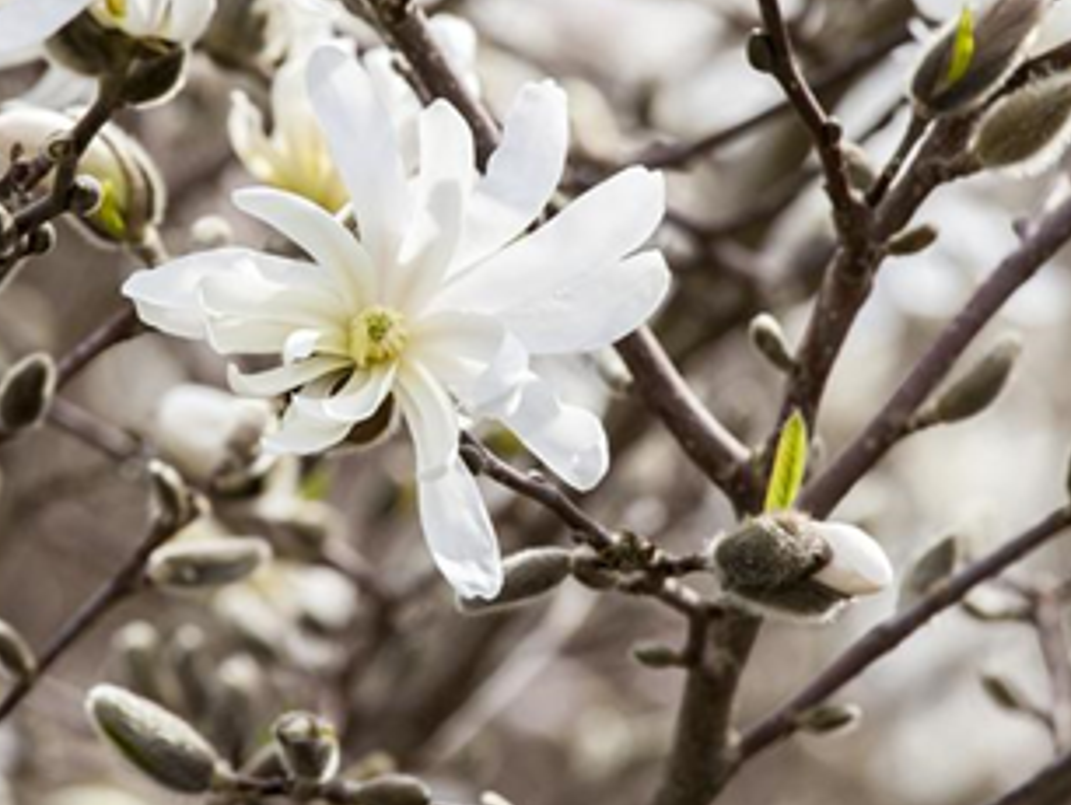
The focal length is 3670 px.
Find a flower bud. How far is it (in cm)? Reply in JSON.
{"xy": [799, 565], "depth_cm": 56.0}
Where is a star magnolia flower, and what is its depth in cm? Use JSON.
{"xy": [425, 299], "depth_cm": 55.7}
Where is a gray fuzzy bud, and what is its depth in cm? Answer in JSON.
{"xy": [978, 50], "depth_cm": 56.6}
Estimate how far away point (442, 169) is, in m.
0.550
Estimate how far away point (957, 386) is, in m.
0.641
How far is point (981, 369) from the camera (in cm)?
63.9
